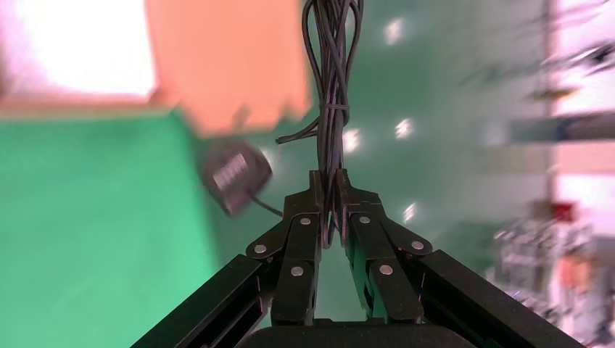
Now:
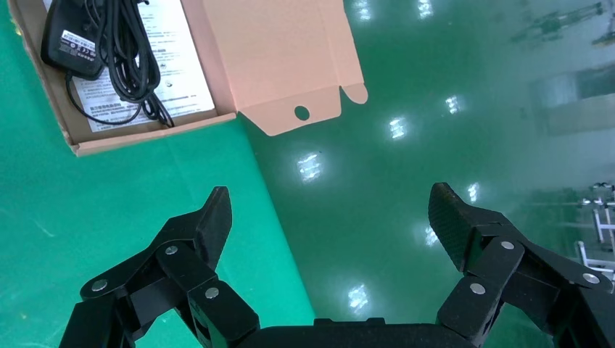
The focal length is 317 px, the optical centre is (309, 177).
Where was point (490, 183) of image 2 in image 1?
[424, 204]
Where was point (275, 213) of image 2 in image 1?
[212, 210]
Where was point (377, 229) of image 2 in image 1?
hidden
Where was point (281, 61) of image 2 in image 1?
[239, 64]
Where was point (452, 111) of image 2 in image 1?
[398, 136]
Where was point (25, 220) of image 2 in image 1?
out of view
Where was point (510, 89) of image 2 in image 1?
[453, 124]
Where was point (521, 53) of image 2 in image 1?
[467, 93]
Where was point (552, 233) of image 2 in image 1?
[471, 259]
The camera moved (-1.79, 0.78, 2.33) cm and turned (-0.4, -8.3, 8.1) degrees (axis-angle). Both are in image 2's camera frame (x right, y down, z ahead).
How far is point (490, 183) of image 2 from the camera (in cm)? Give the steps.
In image 1: (424, 204)
Lens distortion: small
Without the rotation = (424, 204) rotated by (0.4, 8.3, -8.1) degrees = (482, 183)
Shift in x = 482 - 490 = -8 px, too small to triangulate
Depth ≈ 98.4 cm
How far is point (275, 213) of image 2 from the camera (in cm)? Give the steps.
In image 1: (212, 210)
Lens distortion: small
Without the rotation = (212, 210) rotated by (0.4, 8.3, -8.1) degrees = (266, 216)
Shift in x = 266 - 275 = -9 px, too small to triangulate
Depth ≈ 49.1 cm
